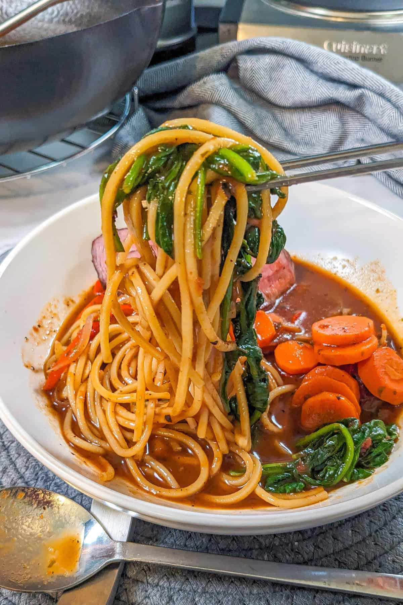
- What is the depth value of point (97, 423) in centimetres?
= 31.1
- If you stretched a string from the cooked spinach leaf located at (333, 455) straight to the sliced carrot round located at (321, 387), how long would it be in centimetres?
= 4.0
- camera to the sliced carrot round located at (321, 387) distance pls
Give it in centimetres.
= 31.8
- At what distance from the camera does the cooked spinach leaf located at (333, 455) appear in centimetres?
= 28.8
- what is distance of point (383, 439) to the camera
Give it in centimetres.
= 29.2
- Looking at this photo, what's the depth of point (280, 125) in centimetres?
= 47.0
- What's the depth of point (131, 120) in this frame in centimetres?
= 46.6
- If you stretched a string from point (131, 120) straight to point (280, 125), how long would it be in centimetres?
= 10.6
